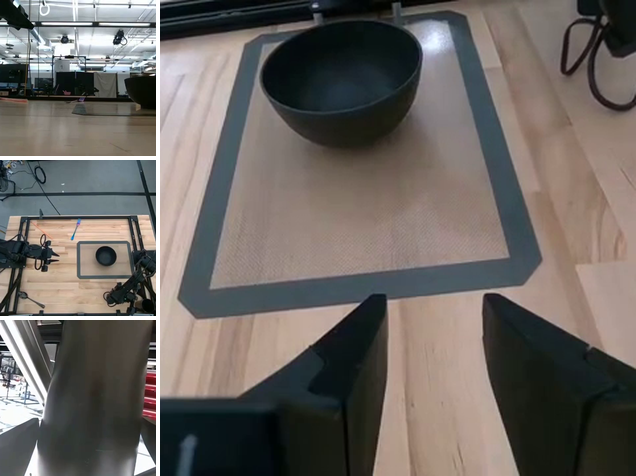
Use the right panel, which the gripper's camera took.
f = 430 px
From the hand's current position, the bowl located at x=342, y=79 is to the left.
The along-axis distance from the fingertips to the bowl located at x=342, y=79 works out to 38.8cm.
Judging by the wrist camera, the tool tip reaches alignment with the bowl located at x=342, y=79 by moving up.
